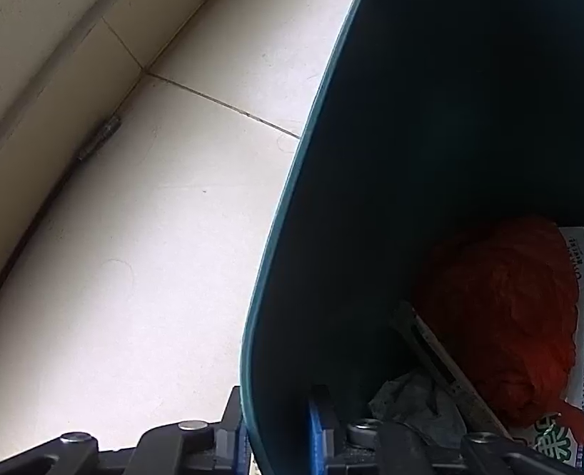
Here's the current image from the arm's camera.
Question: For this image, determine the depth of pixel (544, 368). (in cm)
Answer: It's about 28.9 centimetres away.

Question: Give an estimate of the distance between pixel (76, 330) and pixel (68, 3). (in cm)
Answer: 32.0 centimetres

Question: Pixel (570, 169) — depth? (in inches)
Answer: The depth is 11.2 inches.

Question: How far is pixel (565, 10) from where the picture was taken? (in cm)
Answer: It's 18.3 centimetres away.

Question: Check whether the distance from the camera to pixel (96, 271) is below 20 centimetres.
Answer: No.

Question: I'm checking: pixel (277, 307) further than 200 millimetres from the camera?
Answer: No.

